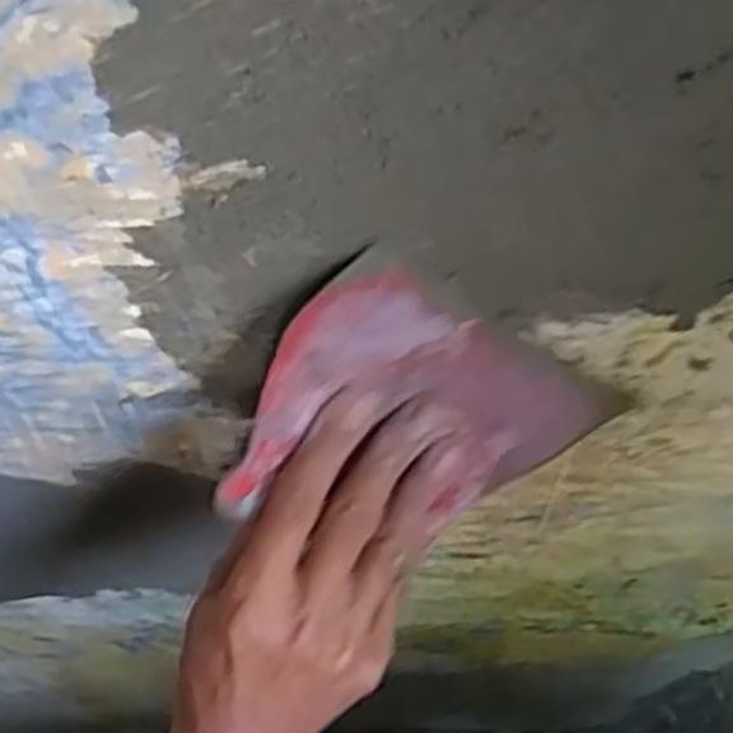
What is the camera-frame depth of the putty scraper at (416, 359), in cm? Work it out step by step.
Edges: (255, 403), (615, 403)
True size across the line of sight ≈ 15.8 cm
Size in the image = 615 - 255 = 360 px
Focal length ≈ 980 px
Distance = focal length × true size / size in the image = 980 × 15.8 / 360 = 43.0 cm
